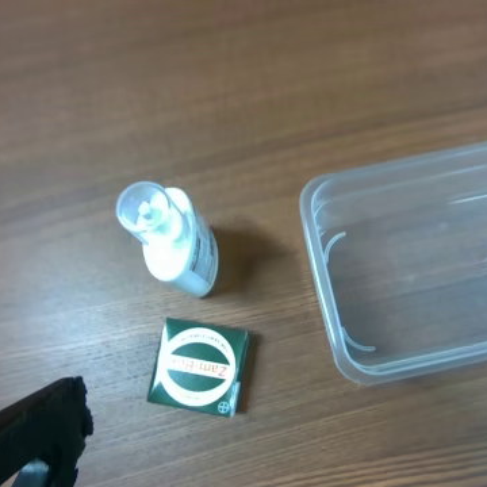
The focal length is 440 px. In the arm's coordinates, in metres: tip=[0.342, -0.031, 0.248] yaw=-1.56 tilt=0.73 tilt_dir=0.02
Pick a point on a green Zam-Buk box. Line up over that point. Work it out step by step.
Green Zam-Buk box: pixel (202, 349)
Where the gripper would land: (302, 376)
Offset right in the image ≈ -0.074 m
Offset up in the image ≈ 0.019 m
Image right, in the arm's axes = (cos(yaw), sin(yaw)) = (cos(-1.56), sin(-1.56)) = (0.011, -1.000)
Image up, in the arm's axes = (-sin(yaw), cos(yaw)) = (1.000, 0.011)
Move = offset right × image right + offset up × image up = -0.074 × (0.011, -1.000) + 0.019 × (1.000, 0.011) = (0.018, 0.074) m
New position = tip + move = (0.342, -0.031) + (0.018, 0.074) = (0.360, 0.043) m
Length of the move = √(0.018² + 0.074²) = 0.076 m
Lined up to begin with (within 0.02 m)? 0.076 ≥ 0.02, so no
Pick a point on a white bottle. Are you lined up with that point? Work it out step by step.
White bottle: pixel (157, 215)
Where the gripper would land: (302, 376)
Offset right in the image ≈ -0.078 m
Offset up in the image ≈ 0.086 m
Image right, in the arm's axes = (cos(yaw), sin(yaw)) = (cos(-1.56), sin(-1.56)) = (0.011, -1.000)
Image up, in the arm's axes = (-sin(yaw), cos(yaw)) = (1.000, 0.011)
Move = offset right × image right + offset up × image up = -0.078 × (0.011, -1.000) + 0.086 × (1.000, 0.011) = (0.085, 0.079) m
New position = tip + move = (0.342, -0.031) + (0.085, 0.079) = (0.427, 0.048) m
Length of the move = √(0.085² + 0.079²) = 0.116 m
Lined up (within 0.02 m)? 0.116 ≥ 0.02, so no
